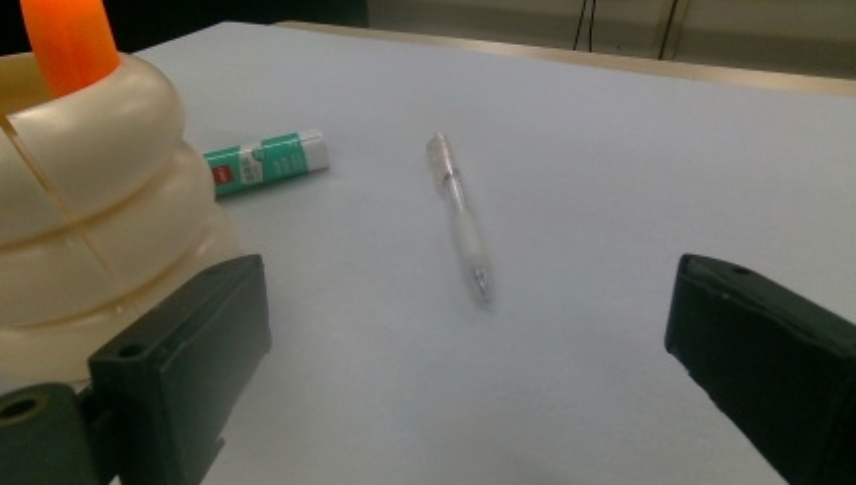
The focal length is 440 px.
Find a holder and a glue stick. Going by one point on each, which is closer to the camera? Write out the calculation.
Holder: pixel (91, 203), depth ≈ 13.3 cm
Glue stick: pixel (269, 160), depth ≈ 25.9 cm
Compare the depths: 13.3 < 25.9
Answer: holder
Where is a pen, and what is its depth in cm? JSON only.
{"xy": [461, 217], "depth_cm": 21.9}
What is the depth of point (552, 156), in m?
0.272
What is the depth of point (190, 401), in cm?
6.1
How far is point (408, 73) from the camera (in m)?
0.399
